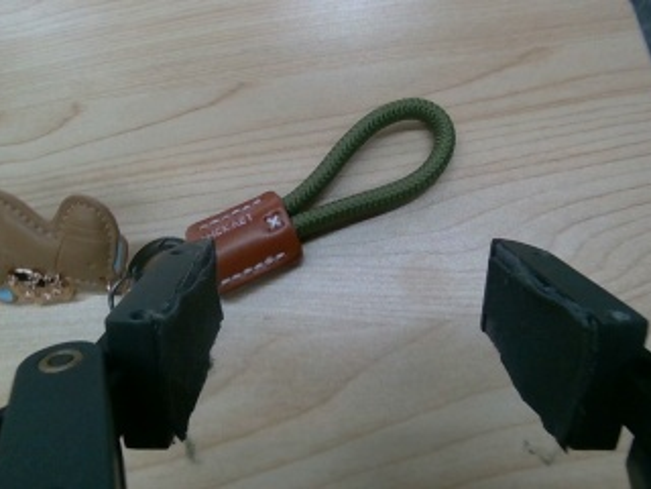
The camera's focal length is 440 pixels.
Could you work out the distance between the tan leather animal charm located at (39, 245) and the spot at pixel (55, 296)? -> About 22 mm apart.
How far off is the tan leather animal charm located at (39, 245) from whoever took this picture? -> It's roughly 131 mm from the lens.
How far away from the viewer does the spot at pixel (599, 343) sit? -> About 66 mm from the camera.
Based on this photo, what's the distance between the spot at pixel (334, 296) and the spot at pixel (639, 84)? -> That's roughly 133 mm.
